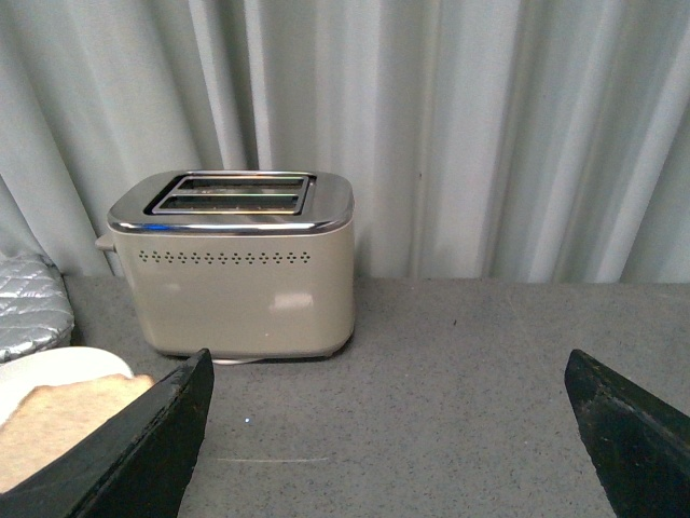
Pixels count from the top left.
The physical width of the toaster comes out to 23.8cm.
